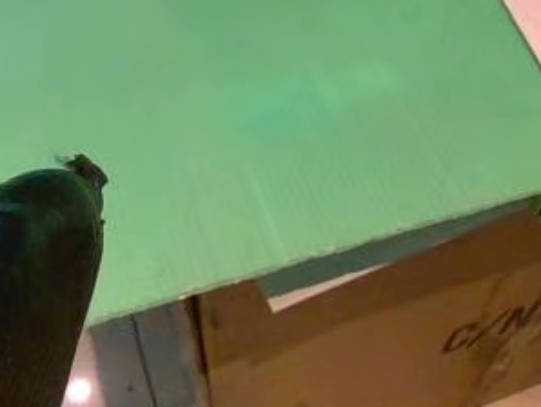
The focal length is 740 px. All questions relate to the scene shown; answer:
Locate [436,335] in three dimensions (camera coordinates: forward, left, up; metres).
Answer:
(0.538, -0.119, -0.093)

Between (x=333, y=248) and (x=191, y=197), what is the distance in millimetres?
52

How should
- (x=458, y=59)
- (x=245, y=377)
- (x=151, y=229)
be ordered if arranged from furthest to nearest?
(x=245, y=377)
(x=458, y=59)
(x=151, y=229)

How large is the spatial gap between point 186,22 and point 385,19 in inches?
3.37

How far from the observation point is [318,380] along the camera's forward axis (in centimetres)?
54.2

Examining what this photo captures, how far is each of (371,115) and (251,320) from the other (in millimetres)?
177

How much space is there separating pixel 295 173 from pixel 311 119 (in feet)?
0.087

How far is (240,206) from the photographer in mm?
259

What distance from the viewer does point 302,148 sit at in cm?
27.3

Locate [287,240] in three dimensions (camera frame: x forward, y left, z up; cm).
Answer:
(25.1, -0.6, -1.2)

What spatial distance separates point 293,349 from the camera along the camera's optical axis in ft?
1.551

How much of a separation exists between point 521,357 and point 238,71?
507 mm

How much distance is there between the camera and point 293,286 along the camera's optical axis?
289 millimetres

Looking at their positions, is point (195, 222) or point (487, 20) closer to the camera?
point (195, 222)

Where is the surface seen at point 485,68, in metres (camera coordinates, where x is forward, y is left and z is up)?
(0.296, -0.088, 0.055)

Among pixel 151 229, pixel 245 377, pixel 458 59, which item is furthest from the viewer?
pixel 245 377

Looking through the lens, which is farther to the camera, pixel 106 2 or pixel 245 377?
pixel 245 377

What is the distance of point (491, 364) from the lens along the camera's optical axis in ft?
2.195

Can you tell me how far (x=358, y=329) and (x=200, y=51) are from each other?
0.243 meters

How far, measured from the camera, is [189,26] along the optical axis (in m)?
0.309

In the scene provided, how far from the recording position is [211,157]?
0.887 feet

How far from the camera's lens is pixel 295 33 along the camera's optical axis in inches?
12.10

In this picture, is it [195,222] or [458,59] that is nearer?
[195,222]
